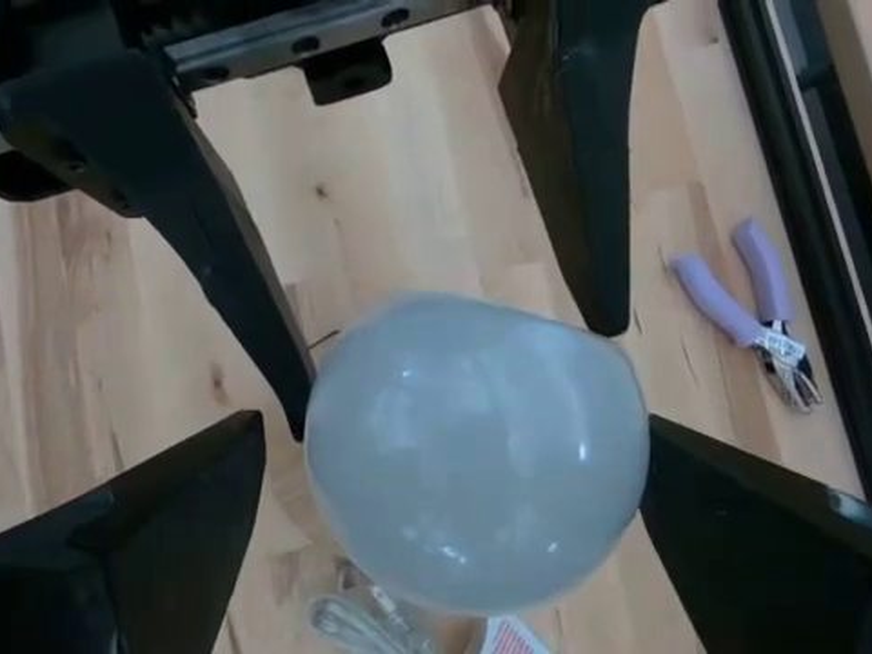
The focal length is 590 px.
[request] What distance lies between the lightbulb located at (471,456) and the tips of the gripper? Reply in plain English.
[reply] Right now, the lightbulb located at (471,456) is 23 mm from the gripper tips.
